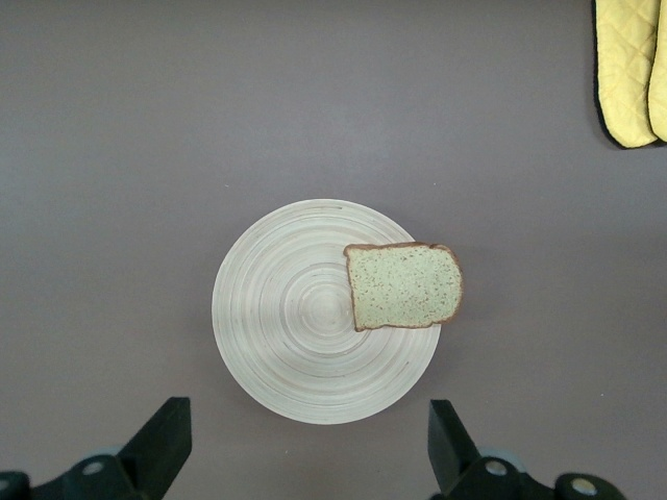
Can the hand, opened 32 cm, get around the bread located at column 406, row 285? Yes or no?
=> Yes
Now find how far the bread located at column 406, row 285 is from the plate located at column 290, row 346.
=> Roughly 18.0 cm
distance camera the bread located at column 406, row 285
=> Roughly 50.4 cm
